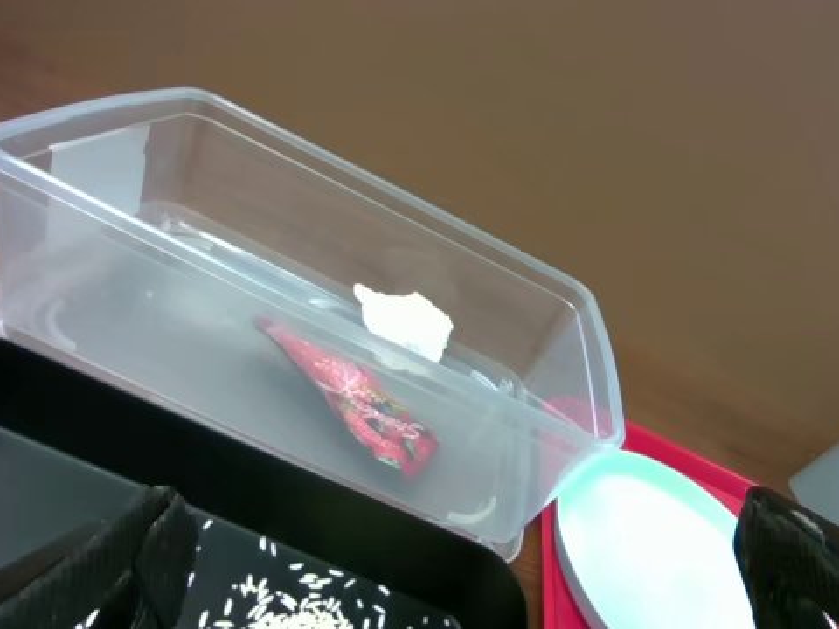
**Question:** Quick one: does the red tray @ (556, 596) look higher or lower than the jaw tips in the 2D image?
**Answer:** Lower.

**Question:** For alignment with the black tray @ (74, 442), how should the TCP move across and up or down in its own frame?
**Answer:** 17.1 centimeters to the left / 8.5 centimeters down.

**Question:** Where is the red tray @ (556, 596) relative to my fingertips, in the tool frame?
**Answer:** 4.9 centimeters to the right / 20.1 centimeters down / 13.9 centimeters forward.

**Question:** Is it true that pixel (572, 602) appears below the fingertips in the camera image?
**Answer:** Yes.

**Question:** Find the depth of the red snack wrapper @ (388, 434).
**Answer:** Approx. 28.1 centimeters.

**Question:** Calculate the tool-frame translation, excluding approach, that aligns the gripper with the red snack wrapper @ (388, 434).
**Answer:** 3.8 centimeters to the left / 10.4 centimeters down.

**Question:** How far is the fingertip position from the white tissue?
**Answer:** Approx. 28.6 centimeters.

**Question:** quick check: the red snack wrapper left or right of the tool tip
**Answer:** Left.

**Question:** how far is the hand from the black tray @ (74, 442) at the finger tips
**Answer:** Approx. 22.7 centimeters.

